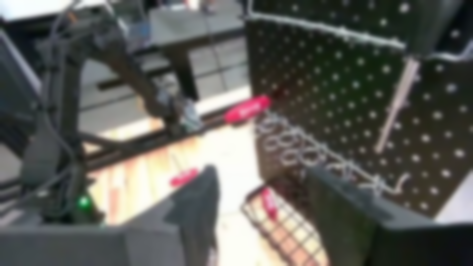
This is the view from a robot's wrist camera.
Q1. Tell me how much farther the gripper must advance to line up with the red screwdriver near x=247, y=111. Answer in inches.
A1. 10.3 inches

